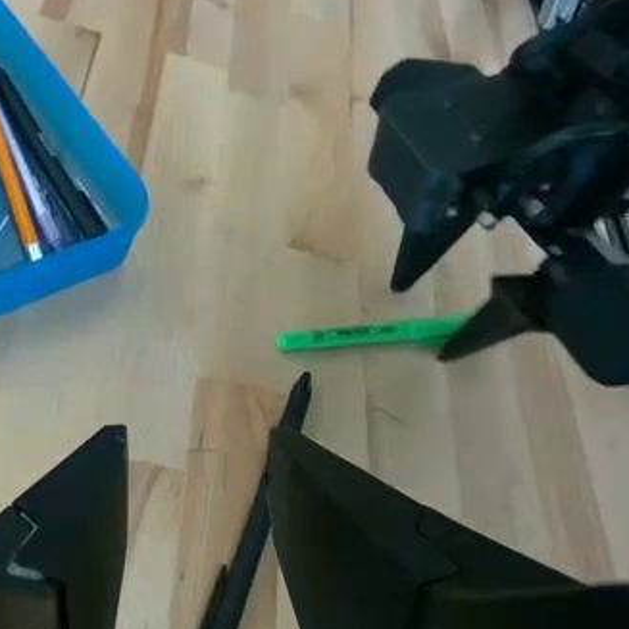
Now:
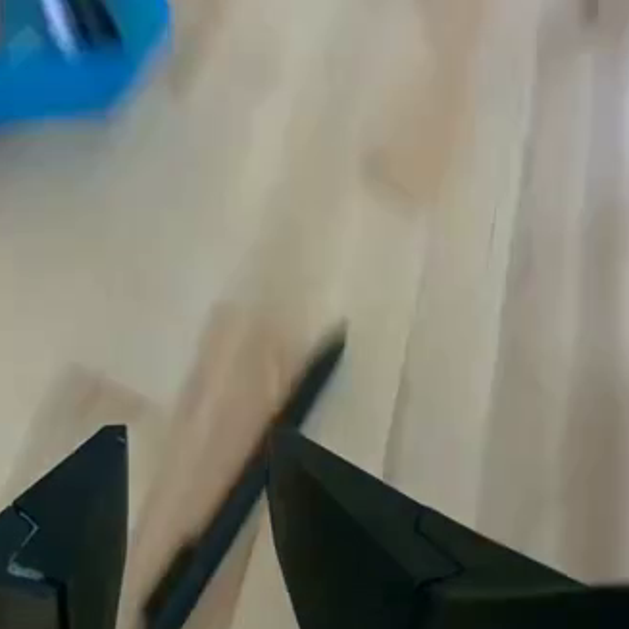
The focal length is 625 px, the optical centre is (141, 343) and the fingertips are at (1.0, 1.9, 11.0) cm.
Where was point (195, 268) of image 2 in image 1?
[174, 357]
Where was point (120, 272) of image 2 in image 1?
[117, 374]
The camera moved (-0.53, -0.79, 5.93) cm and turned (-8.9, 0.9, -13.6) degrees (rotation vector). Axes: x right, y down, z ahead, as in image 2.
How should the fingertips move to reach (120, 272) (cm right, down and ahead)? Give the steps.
Same point in image 1: (117, 374)
Lens distortion: small
Without the rotation = (117, 374) rotated by (8.9, -0.9, 13.6) degrees = (112, 270)
Parallax in x = 112 − 120 = -8 px, too small to triangulate
Depth by eye ≈ 23.8 cm
Right of the camera = (x − centre x) × depth ÷ focal length = (120 − 141) × 23.8 ÷ 625 = -0.8 cm
Down from the camera = (y − centre y) × depth ÷ focal length = (272 − 343) × 23.8 ÷ 625 = -2.7 cm
From the fingertips = (right, down, depth) − fingertips = (-0.8, -2.7, 23.8) − (1.0, 1.9, 11.0) = (-1.8, -4.6, 12.8) cm
Is that point where the fingertips would close? no
